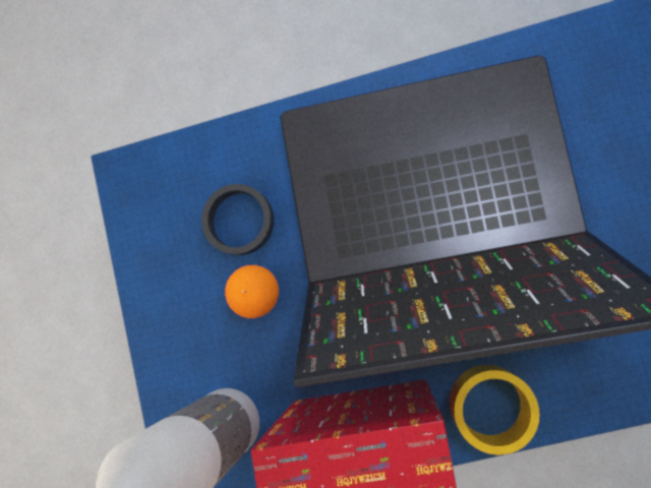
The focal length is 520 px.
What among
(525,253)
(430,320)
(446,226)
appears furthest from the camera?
(446,226)

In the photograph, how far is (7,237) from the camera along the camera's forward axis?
4.981 ft

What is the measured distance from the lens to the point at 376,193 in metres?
0.671

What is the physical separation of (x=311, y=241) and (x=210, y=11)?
1115mm

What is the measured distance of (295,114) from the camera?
695 mm

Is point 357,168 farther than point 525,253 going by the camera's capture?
Yes

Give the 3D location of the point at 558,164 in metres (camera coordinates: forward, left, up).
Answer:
(0.646, -0.292, 0.100)

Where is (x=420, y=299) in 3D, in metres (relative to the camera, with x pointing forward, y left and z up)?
(0.561, -0.103, -0.060)

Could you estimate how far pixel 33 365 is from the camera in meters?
1.471

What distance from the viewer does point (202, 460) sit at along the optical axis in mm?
479

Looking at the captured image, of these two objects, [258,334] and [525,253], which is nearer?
[525,253]

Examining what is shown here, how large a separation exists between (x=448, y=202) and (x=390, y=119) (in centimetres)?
13.3

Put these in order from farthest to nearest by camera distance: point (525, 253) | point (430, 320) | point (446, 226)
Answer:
point (446, 226) > point (525, 253) > point (430, 320)

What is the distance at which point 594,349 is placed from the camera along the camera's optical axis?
632 millimetres

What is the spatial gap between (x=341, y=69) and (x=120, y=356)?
100.8 cm

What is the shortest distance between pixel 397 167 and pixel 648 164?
0.310m

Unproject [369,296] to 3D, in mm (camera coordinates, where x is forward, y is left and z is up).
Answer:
(595, -51, -60)

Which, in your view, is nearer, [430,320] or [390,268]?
[430,320]

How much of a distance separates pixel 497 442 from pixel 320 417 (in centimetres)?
22.1

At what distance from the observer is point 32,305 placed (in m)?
1.489

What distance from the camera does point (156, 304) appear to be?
2.318 ft

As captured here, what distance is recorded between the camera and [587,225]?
0.647 m

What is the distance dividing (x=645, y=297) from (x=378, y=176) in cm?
32.9
